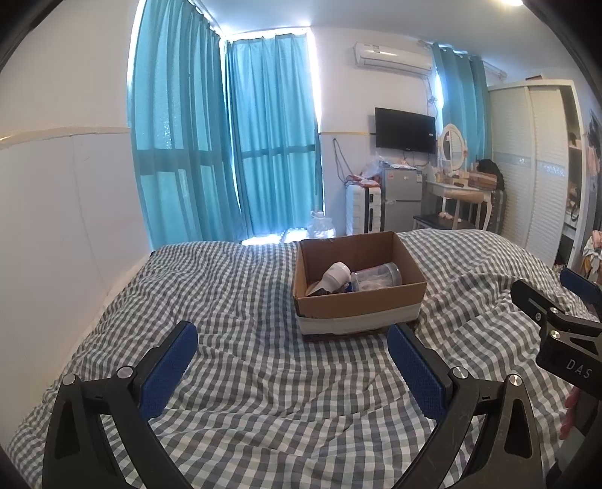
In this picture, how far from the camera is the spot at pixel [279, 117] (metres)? 2.130m
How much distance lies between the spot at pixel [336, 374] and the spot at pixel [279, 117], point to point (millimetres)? 2461mm
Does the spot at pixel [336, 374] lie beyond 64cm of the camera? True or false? false
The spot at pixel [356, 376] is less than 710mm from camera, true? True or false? true
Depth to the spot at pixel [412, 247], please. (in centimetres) 55.4cm
